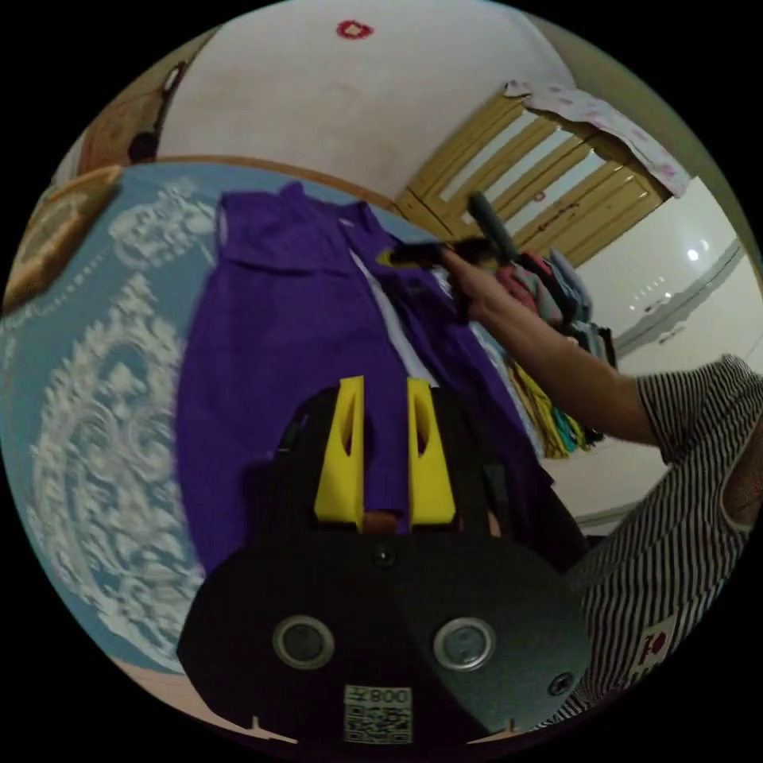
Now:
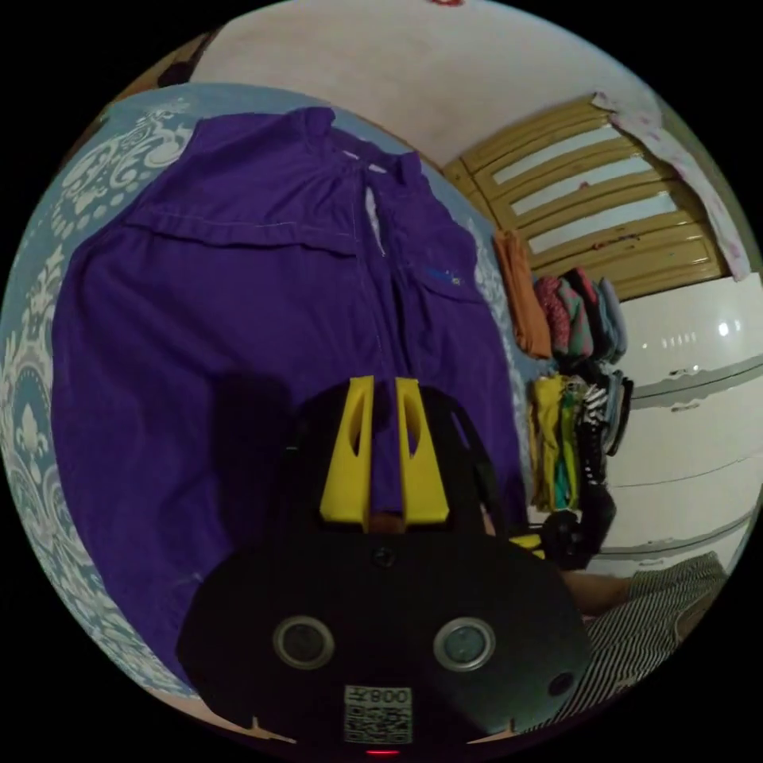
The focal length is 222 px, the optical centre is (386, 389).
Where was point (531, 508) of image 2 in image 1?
[543, 459]
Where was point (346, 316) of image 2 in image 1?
[342, 311]
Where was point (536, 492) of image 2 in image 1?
[543, 443]
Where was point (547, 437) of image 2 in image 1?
[534, 390]
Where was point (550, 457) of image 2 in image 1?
[544, 407]
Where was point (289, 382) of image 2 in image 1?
[317, 345]
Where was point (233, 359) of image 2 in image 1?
[284, 334]
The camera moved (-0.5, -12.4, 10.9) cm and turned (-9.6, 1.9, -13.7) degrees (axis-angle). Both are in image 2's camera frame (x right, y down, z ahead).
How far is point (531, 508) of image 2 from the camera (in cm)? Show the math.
Match in image 1: (543, 459)
Lens distortion: too large to triangulate
Estimated depth ≈ 52.9 cm
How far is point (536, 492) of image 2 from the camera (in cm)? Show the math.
Match in image 1: (543, 443)
Lens distortion: too large to triangulate
Estimated depth ≈ 52.8 cm
